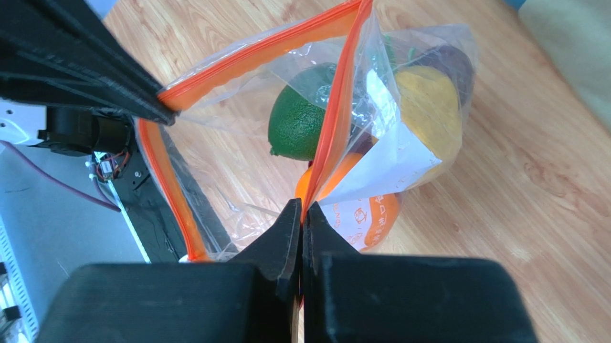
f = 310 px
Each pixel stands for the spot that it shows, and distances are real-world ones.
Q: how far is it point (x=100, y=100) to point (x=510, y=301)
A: About 0.186 m apart.
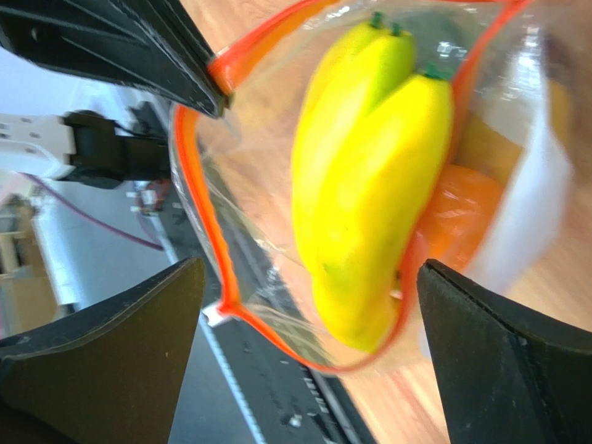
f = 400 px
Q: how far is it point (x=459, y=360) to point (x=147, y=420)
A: About 0.083 m apart.
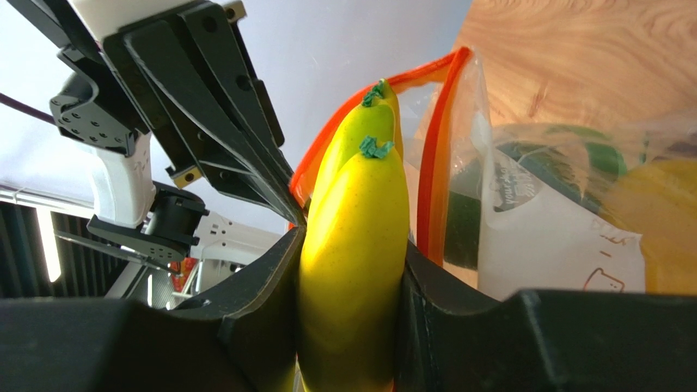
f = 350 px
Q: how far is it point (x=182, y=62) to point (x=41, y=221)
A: About 3.624 m apart.
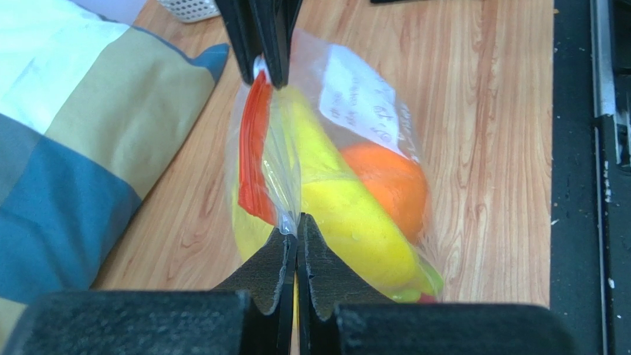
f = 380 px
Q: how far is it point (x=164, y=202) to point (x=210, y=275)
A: About 0.132 m apart.
